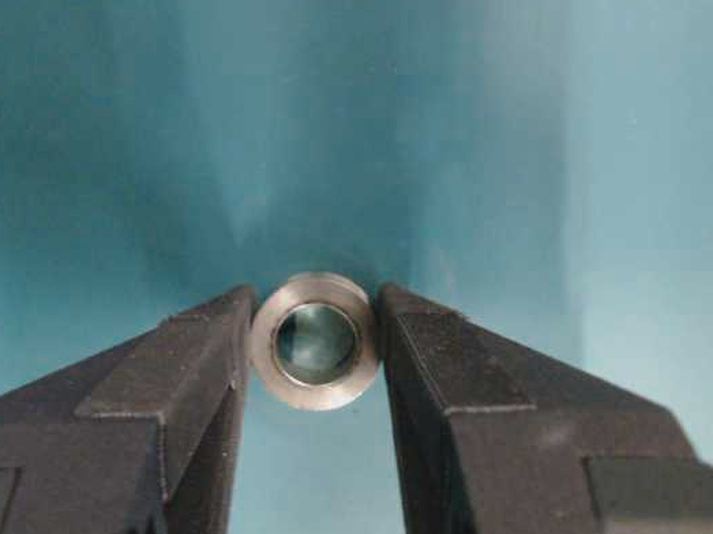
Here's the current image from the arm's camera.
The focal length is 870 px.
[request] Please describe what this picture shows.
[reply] The picture shows a small metallic ring positioned between the two dark fingers of a gripper, against a smooth blue-green surface.
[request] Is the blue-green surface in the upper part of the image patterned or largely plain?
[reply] Largely plain, with soft reflections
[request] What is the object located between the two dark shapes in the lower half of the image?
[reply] A metallic ring resembling a washer
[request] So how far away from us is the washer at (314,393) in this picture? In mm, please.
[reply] 170 mm
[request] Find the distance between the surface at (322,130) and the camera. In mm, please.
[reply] 152 mm
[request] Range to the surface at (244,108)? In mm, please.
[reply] 151 mm
